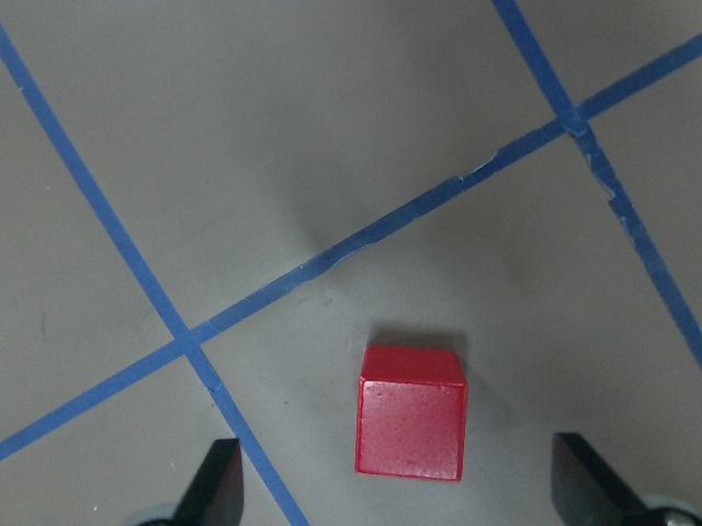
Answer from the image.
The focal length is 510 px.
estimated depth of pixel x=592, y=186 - 24.1 centimetres
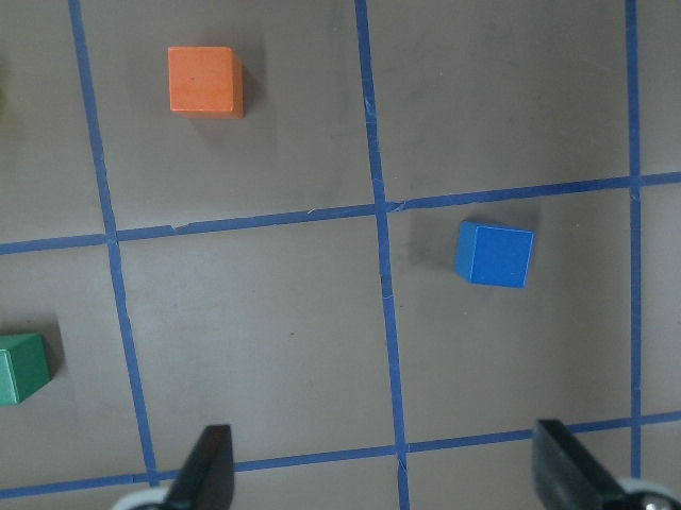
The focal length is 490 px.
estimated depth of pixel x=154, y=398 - 47.0 centimetres
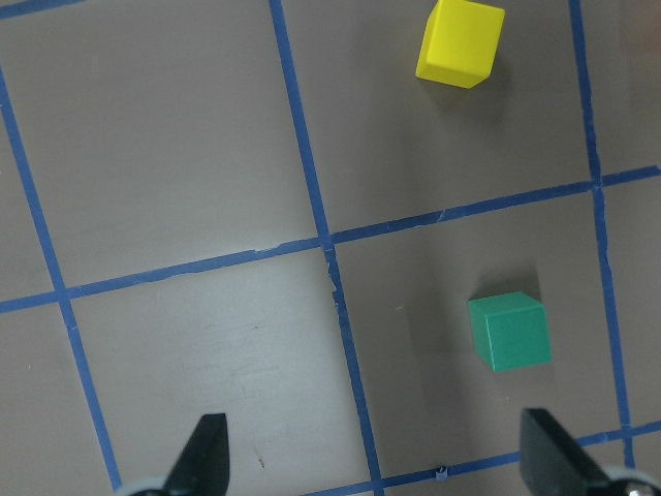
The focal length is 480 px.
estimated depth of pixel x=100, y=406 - 43.8 centimetres
